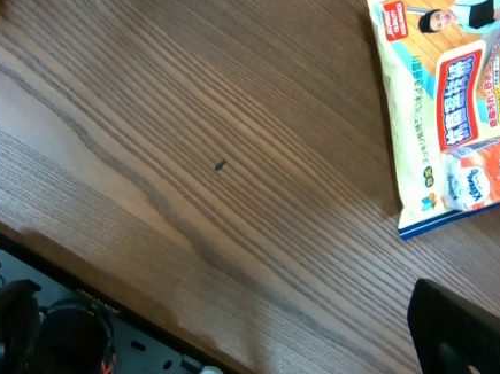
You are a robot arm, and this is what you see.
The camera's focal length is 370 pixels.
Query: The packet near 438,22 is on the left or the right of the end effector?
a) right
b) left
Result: a)
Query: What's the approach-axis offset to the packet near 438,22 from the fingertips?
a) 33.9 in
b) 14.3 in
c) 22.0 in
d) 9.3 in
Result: d)
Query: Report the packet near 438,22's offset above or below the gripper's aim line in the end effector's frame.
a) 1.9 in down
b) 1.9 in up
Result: b)
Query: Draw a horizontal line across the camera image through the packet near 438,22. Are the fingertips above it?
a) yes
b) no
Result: b)
